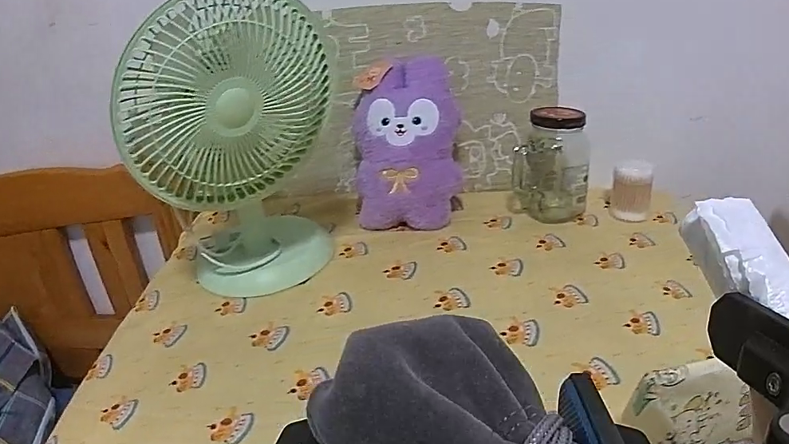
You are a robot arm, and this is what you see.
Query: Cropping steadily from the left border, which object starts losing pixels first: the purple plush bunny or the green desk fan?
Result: the green desk fan
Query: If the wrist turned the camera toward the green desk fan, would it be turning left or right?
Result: left
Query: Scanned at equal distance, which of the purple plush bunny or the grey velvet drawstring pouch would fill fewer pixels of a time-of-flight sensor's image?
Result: the grey velvet drawstring pouch
